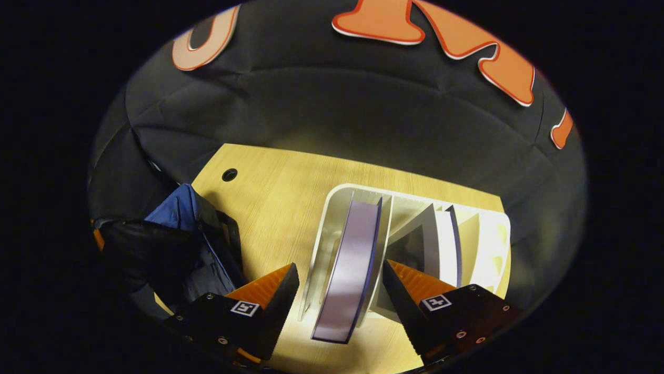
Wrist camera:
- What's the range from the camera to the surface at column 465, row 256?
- Approx. 19.5 cm.
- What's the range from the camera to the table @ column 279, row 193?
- Approx. 41.0 cm.
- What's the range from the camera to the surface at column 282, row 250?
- Approx. 32.4 cm.
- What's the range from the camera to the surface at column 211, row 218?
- Approx. 28.6 cm.
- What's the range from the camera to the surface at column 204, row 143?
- Approx. 46.5 cm.
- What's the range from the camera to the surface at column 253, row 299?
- Approx. 7.5 cm.
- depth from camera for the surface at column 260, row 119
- Approx. 35.5 cm.
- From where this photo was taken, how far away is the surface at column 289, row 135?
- Approx. 42.3 cm.
